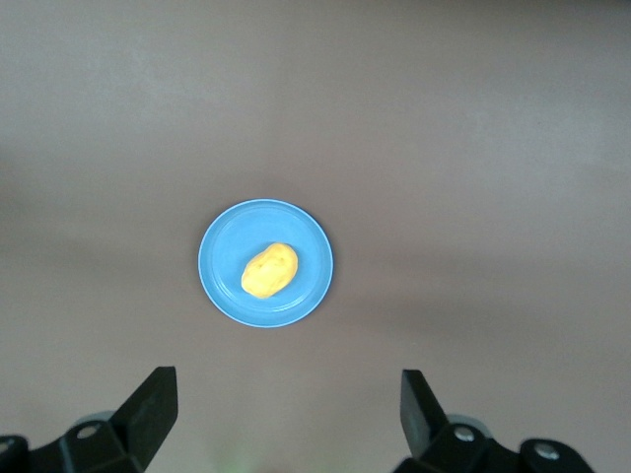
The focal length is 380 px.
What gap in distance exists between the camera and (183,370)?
627 mm

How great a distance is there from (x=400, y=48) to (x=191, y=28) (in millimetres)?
287

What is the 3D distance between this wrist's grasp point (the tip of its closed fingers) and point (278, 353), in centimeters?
48.0

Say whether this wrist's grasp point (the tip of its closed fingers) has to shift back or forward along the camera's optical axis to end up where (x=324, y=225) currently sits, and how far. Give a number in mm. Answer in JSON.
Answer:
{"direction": "forward", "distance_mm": 413}

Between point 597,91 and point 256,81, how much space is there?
0.485 m

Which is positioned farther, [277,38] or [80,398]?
[80,398]

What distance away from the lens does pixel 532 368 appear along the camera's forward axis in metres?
0.630

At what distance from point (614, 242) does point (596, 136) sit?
0.168 m

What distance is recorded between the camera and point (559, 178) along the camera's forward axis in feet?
1.856

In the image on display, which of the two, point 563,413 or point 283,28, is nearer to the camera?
point 283,28

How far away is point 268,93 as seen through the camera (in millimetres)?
534

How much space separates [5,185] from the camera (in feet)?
1.824

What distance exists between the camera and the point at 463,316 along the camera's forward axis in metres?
0.611

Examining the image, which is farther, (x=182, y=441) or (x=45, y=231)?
(x=182, y=441)

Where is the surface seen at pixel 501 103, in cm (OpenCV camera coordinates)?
(26.2, -19.2, 54.1)

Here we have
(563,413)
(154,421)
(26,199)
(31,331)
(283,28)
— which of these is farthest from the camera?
(563,413)

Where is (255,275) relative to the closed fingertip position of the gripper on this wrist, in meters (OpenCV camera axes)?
(-0.078, -0.006, 0.381)

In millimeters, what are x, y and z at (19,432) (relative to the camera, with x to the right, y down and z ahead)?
(-510, 331, 647)

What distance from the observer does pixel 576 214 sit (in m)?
0.577

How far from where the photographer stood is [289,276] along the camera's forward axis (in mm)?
556

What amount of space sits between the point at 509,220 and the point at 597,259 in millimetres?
160

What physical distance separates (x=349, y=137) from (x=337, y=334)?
30.9 cm

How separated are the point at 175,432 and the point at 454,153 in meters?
0.646

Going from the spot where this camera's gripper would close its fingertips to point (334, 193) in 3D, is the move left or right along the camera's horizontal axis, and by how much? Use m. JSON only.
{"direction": "right", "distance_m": 0.036}

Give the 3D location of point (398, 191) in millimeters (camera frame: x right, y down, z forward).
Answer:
(120, -69, 567)

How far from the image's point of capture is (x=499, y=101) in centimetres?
54.1

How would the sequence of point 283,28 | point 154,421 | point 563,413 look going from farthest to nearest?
point 563,413
point 283,28
point 154,421
